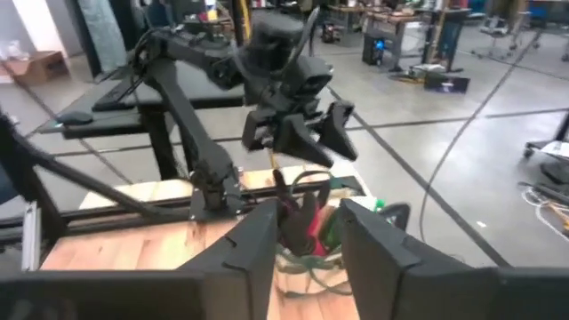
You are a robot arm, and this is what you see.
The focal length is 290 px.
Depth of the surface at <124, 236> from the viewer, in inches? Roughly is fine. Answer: roughly 26 in
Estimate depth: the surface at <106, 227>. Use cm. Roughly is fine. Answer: roughly 67 cm
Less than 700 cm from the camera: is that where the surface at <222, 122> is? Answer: yep
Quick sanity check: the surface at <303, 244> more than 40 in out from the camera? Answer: nope
